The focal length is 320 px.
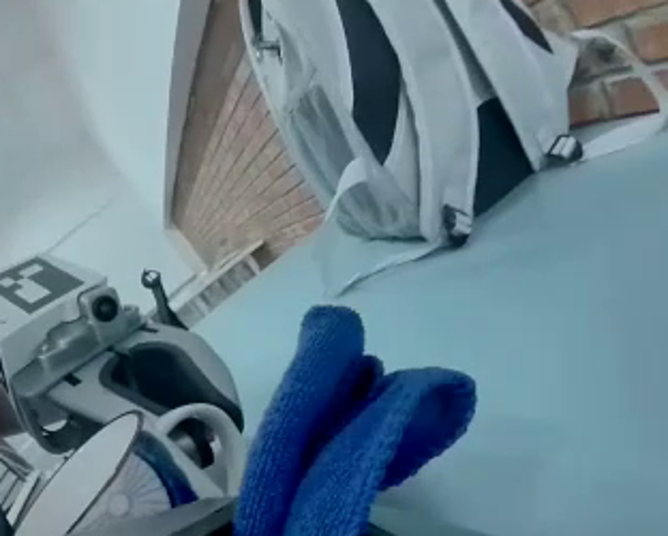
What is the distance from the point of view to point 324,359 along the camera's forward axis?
0.314 feet

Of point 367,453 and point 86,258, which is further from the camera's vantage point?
point 86,258

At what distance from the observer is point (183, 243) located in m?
3.645

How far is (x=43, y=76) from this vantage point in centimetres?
202.9

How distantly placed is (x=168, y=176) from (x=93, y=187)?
6.976ft

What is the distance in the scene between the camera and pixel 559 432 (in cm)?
11.1

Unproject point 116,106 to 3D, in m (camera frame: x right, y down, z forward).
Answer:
(-1.248, -1.044, 1.662)

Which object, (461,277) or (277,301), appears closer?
(461,277)

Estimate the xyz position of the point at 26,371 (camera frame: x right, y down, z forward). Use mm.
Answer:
(-177, 52, 131)

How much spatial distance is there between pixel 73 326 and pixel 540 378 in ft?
0.866

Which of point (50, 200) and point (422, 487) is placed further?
point (50, 200)

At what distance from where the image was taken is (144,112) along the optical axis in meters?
1.408

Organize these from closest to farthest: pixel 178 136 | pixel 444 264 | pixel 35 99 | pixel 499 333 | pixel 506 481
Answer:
pixel 506 481 < pixel 499 333 < pixel 444 264 < pixel 178 136 < pixel 35 99

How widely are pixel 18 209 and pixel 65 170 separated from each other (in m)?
0.766

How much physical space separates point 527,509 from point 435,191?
0.840 feet

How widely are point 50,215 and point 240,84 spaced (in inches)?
143.94

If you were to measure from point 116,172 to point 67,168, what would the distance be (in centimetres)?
61.9

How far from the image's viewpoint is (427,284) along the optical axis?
11.10 inches

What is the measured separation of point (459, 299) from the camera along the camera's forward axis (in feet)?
0.778

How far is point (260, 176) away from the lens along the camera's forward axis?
1323mm

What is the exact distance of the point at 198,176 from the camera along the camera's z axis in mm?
1878

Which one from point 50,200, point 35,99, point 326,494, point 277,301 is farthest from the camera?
point 50,200

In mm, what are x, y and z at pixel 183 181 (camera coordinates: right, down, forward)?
(-1040, -650, 2163)
